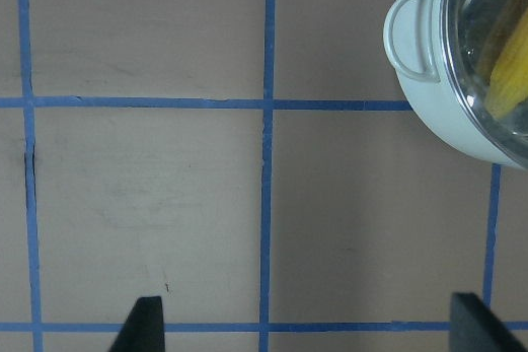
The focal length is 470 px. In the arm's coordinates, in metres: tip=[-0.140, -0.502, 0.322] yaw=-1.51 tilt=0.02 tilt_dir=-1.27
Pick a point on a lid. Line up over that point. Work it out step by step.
Lid: at (514, 5)
Spot straight below the gripper: (272, 161)
Gap right in the image ≈ 0.219 m
Gap up in the image ≈ 0.147 m
Image right, in the arm's axes = (cos(yaw), sin(yaw)) = (cos(-1.51), sin(-1.51)) = (0.061, -0.998)
Image up, in the arm's axes = (-sin(yaw), cos(yaw)) = (0.998, 0.061)
Move = gap right × image right + gap up × image up = 0.219 × (0.061, -0.998) + 0.147 × (0.998, 0.061) = (0.160, -0.210) m
New position = tip + move = (-0.140, -0.502) + (0.160, -0.210) = (0.020, -0.712) m
Length of the move = √(0.160² + (-0.210)²) = 0.264 m
Lined up before the move (within 0.02 m)? 0.264 ≥ 0.02, so no
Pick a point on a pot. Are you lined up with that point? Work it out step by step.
Pot: at (453, 15)
Spot straight below the gripper: (272, 161)
Gap right in the image ≈ 0.128 m
Gap up in the image ≈ 0.125 m
Image right, in the arm's axes = (cos(yaw), sin(yaw)) = (cos(-1.51), sin(-1.51)) = (0.061, -0.998)
Image up, in the arm's axes = (-sin(yaw), cos(yaw)) = (0.998, 0.061)
Move = gap right × image right + gap up × image up = 0.128 × (0.061, -0.998) + 0.125 × (0.998, 0.061) = (0.133, -0.120) m
New position = tip + move = (-0.140, -0.502) + (0.133, -0.120) = (-0.007, -0.622) m
Length of the move = √(0.133² + (-0.120)²) = 0.179 m
Lined up (within 0.02 m)? 0.179 ≥ 0.02, so no
